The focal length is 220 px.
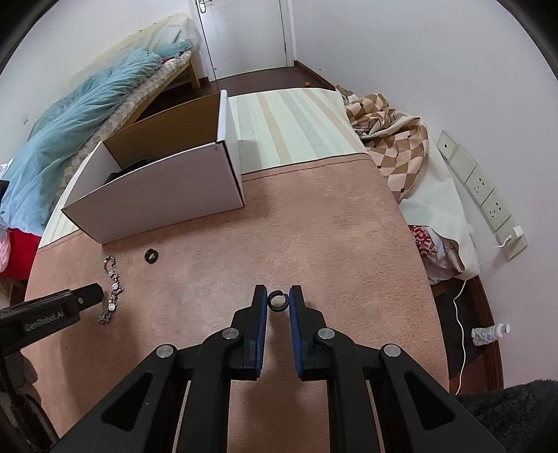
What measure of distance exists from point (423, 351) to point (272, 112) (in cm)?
33.5

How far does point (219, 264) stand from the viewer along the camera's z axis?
6.33 inches

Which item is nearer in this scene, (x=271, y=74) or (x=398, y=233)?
(x=398, y=233)

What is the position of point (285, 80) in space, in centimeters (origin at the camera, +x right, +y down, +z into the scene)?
(6.6, -136.8, 151.8)

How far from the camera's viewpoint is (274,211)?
18.2cm

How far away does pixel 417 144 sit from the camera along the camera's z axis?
0.495 meters

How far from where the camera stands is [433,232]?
0.421 metres

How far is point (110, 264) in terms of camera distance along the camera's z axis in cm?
17.0

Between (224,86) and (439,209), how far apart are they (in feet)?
6.513

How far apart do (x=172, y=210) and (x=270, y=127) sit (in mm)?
169

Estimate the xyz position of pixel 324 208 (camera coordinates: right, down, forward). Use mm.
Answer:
(40, -24, 179)

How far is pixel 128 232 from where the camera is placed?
0.588ft

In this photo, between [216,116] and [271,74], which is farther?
[271,74]

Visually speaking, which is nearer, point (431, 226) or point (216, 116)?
point (216, 116)

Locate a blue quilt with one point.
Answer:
(80,115)

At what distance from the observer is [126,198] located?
0.143m

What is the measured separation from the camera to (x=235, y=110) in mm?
303

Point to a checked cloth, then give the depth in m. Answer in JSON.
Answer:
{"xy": [394, 146], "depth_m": 0.564}

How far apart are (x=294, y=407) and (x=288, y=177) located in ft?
0.627

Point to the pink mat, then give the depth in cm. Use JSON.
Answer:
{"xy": [314, 244], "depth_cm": 16.2}
